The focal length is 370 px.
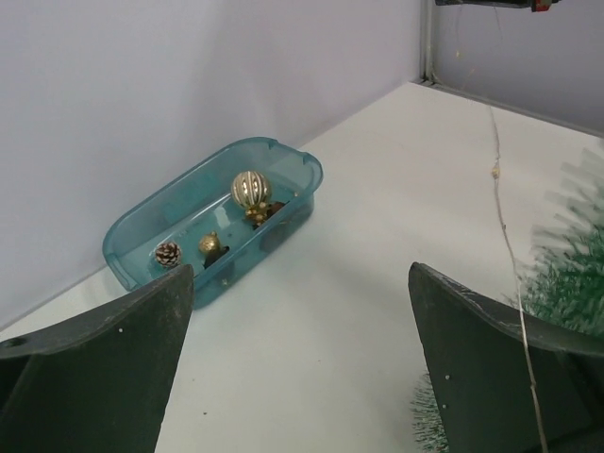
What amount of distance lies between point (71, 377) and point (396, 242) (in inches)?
21.74

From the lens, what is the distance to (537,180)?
2.028 feet

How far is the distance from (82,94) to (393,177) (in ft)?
1.75

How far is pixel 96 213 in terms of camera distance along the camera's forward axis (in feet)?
2.14

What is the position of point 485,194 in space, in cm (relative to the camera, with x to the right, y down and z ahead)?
(30.5, -5.8, 62.0)

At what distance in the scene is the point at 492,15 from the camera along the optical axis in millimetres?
780

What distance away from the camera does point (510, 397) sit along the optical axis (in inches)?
3.05

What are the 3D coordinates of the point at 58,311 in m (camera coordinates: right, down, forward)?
(-0.432, 0.144, 0.638)

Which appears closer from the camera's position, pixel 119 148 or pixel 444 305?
pixel 444 305

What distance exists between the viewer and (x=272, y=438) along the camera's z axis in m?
0.43

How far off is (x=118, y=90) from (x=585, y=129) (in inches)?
33.35

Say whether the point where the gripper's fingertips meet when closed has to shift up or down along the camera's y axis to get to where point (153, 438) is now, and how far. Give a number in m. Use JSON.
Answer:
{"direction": "down", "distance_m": 0.045}

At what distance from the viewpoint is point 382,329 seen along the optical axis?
0.49 meters

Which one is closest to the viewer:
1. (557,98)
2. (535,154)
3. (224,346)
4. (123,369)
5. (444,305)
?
(123,369)

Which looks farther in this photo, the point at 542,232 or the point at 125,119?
the point at 125,119

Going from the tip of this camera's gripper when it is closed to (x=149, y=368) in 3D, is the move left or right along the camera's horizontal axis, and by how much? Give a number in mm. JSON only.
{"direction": "left", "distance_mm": 44}

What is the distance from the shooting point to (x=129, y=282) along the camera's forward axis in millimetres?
540

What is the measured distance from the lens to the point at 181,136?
2.221ft

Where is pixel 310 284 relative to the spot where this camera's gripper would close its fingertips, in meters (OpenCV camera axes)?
(0.011, 0.067, 0.416)

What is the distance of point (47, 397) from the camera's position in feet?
0.21

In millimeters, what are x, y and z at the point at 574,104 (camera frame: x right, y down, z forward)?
(548, -255, 744)

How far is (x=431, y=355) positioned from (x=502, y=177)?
613mm

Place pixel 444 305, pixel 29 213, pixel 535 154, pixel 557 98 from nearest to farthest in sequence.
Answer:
pixel 444 305, pixel 29 213, pixel 535 154, pixel 557 98

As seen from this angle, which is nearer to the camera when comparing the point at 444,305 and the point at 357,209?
the point at 444,305

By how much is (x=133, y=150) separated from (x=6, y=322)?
0.38m

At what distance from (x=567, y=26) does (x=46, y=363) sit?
90.9cm

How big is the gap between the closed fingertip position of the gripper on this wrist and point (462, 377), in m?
0.07
